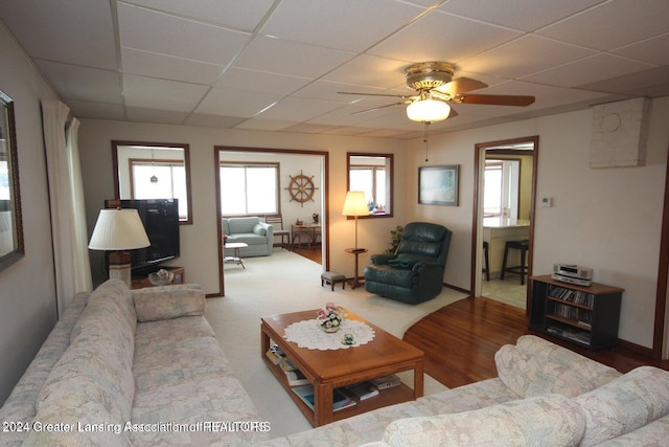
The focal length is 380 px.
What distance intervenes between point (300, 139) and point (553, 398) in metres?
4.94

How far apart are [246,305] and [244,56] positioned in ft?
11.2

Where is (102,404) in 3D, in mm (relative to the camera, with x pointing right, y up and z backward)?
(-823, -643, -1344)

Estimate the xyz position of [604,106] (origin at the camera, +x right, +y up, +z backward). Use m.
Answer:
(2.64, 1.15, -3.70)

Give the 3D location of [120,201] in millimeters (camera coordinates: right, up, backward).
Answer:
(-2303, 236, -4074)

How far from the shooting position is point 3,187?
67.7 inches

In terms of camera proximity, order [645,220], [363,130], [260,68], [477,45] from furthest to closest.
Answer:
[363,130] → [645,220] → [260,68] → [477,45]

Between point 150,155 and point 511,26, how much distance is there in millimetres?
8593

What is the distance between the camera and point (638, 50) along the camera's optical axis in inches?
89.0

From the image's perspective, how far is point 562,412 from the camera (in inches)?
45.1

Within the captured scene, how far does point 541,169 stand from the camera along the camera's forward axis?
4.42m

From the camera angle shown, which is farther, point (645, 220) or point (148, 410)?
point (645, 220)

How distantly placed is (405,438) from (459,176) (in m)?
4.98

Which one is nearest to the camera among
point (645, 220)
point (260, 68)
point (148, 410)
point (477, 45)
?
point (148, 410)

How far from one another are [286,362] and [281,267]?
14.9ft

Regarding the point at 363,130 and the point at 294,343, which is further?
the point at 363,130

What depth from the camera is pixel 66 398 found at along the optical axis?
1.20 meters

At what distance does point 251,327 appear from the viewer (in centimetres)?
415

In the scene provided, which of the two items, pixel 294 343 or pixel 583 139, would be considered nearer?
pixel 294 343

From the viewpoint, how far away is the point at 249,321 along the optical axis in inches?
170

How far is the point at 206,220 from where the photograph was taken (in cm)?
512

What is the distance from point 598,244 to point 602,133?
1114mm

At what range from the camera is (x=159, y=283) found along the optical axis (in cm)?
382
